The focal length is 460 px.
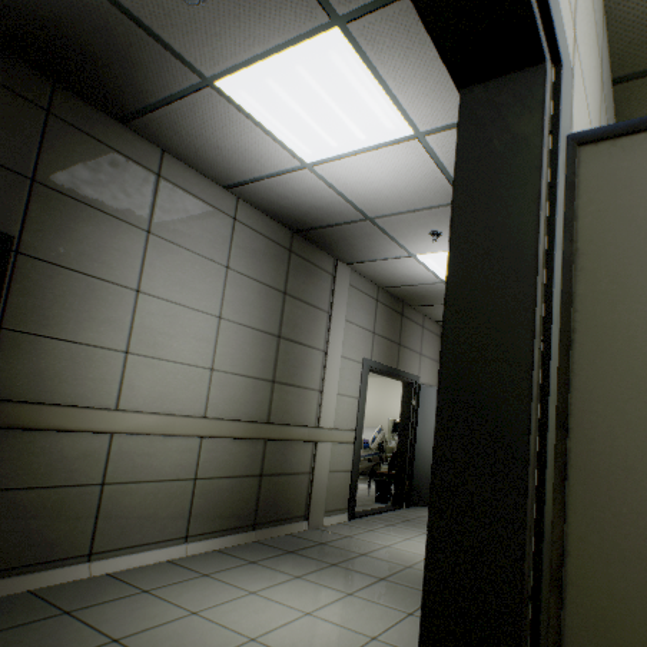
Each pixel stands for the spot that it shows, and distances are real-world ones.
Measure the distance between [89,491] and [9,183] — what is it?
209 centimetres

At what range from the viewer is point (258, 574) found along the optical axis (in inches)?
140

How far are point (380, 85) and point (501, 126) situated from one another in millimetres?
2119

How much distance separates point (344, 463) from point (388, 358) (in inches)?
71.4

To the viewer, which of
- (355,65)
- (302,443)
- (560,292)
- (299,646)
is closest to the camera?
(560,292)

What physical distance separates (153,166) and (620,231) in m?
3.72

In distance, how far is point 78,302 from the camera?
340 centimetres

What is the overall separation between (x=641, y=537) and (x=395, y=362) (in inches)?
249

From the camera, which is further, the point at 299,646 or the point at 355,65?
the point at 355,65

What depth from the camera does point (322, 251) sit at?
570 centimetres

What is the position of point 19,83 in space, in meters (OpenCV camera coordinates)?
(-1.89, -1.49, 3.22)

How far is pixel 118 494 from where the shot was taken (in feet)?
11.6

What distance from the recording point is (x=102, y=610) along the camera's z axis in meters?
2.76

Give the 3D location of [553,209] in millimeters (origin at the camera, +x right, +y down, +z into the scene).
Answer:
(501, -245, 972)

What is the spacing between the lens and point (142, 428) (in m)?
3.65

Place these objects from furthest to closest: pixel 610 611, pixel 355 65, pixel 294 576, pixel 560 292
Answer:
pixel 294 576, pixel 355 65, pixel 560 292, pixel 610 611

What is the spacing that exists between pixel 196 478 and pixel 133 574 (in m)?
0.88

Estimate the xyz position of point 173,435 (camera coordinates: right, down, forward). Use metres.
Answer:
(-1.22, 0.94, 3.86)

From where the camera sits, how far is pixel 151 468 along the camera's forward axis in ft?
12.3

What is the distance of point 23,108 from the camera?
3.23m

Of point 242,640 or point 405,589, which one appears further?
point 405,589

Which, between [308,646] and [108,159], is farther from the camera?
[108,159]

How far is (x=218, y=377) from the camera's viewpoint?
14.2ft
